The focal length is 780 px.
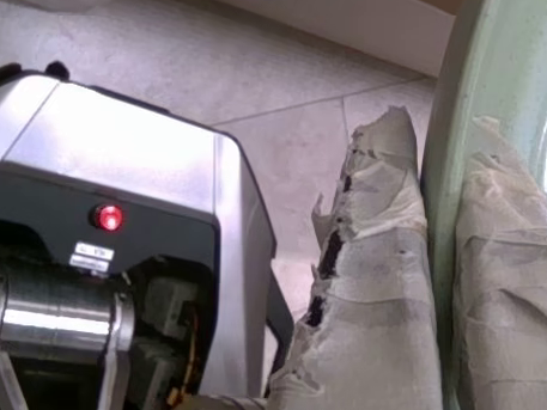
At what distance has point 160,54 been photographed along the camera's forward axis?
1.078 m

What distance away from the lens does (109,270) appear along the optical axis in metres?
0.838

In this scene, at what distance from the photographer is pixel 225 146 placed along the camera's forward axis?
86.9 centimetres

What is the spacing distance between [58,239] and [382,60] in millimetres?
668

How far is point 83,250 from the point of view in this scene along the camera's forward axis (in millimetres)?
819

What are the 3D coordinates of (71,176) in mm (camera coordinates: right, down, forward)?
(-194, -28, 794)

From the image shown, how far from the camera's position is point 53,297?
845 millimetres

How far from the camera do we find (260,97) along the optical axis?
3.829 feet

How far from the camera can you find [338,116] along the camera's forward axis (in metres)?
1.243

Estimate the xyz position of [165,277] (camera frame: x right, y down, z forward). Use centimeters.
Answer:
(-11.7, 8.2, 90.4)

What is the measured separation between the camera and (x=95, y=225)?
2.675ft

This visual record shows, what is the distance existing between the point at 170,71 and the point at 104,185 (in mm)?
323

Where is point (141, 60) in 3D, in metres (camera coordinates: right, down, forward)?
(-0.171, -0.194, 1.068)

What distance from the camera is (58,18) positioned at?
1003 mm
